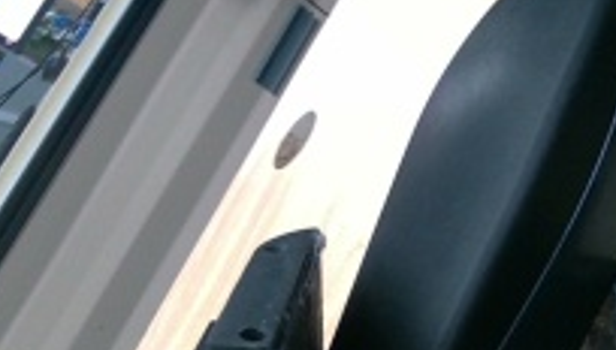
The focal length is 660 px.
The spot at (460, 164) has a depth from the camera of 8.3 cm.
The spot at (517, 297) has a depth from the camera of 7.1 cm.
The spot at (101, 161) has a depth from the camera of 139.7 cm.
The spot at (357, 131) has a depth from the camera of 39.4 cm.
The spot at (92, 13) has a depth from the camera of 151.5 cm.
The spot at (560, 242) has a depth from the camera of 7.2 cm.
